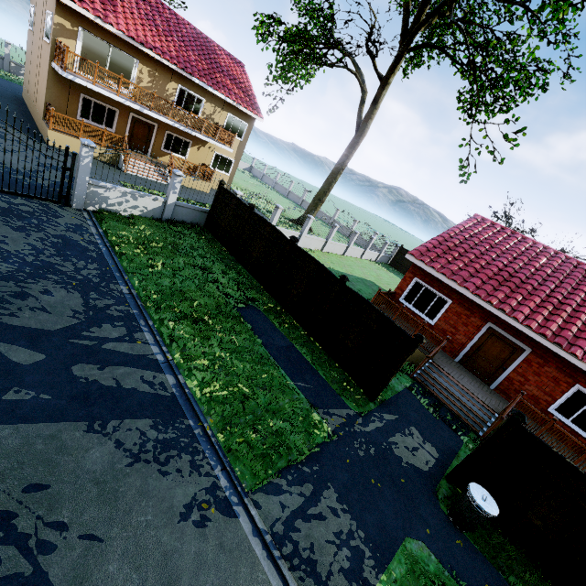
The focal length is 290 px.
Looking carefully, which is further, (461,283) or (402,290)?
(402,290)

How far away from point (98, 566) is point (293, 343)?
692 centimetres

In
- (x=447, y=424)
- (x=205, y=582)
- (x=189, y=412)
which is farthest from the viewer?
(x=447, y=424)

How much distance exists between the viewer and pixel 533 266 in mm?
13492

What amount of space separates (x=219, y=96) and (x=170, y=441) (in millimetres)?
23364

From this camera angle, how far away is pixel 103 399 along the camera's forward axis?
5484 mm

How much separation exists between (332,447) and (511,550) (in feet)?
15.1

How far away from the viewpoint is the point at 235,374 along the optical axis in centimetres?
754

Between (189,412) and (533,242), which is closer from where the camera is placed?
(189,412)

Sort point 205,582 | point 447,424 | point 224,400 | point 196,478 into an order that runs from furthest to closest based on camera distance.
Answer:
point 447,424
point 224,400
point 196,478
point 205,582

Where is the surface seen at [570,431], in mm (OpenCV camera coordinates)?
(10144, 5064, 10695)

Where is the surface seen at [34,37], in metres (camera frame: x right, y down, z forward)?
(-16.58, -16.40, 18.78)

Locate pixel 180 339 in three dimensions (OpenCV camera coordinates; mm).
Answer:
(-2932, 1209, 7660)

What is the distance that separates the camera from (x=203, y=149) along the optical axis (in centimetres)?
2306

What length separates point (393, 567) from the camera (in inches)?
206

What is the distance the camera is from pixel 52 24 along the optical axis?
590 inches

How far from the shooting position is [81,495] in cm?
417

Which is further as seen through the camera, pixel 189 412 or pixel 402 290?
pixel 402 290

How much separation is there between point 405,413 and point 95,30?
23.9 meters

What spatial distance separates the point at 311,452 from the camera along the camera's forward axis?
6.51 metres

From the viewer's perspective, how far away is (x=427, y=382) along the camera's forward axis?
11.3 m

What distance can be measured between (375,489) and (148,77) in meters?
24.1

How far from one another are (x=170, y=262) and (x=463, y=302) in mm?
12381
